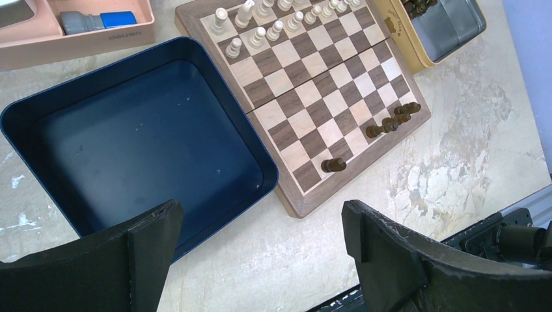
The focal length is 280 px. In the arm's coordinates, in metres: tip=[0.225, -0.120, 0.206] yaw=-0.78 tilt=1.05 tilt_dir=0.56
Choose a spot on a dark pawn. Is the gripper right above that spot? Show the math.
Dark pawn: pixel (334, 165)
Going straight down, the gripper lands at: (209, 206)
Error right in the picture: about 0.140 m
Error up in the picture: about 0.049 m
Picture right, in the arm's axes = (cos(yaw), sin(yaw)) = (cos(-0.78), sin(-0.78)) = (0.711, -0.703)
Picture up, in the arm's axes = (-sin(yaw), cos(yaw)) = (0.703, 0.711)
Move = error right * picture right + error up * picture up = 0.140 * (0.711, -0.703) + 0.049 * (0.703, 0.711) = (0.134, -0.064) m
Target = tip + move = (0.225, -0.120) + (0.134, -0.064) = (0.359, -0.184) m
Distance to move = sqrt(0.134^2 + (-0.064)^2) = 0.148 m
Lined up (within 0.02 m)? 0.148 >= 0.02, so no
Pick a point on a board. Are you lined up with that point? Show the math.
Board: pixel (311, 120)
Going straight down, the gripper lands at: (209, 206)
Error right in the picture: about 0.119 m
Error up in the picture: about 0.110 m
Picture right, in the arm's axes = (cos(yaw), sin(yaw)) = (cos(-0.78), sin(-0.78)) = (0.711, -0.703)
Picture up, in the arm's axes = (-sin(yaw), cos(yaw)) = (0.703, 0.711)
Move = error right * picture right + error up * picture up = 0.119 * (0.711, -0.703) + 0.110 * (0.703, 0.711) = (0.162, -0.005) m
Target = tip + move = (0.225, -0.120) + (0.162, -0.005) = (0.387, -0.125) m
Distance to move = sqrt(0.162^2 + (-0.005)^2) = 0.162 m
Lined up (within 0.02 m)? 0.162 >= 0.02, so no
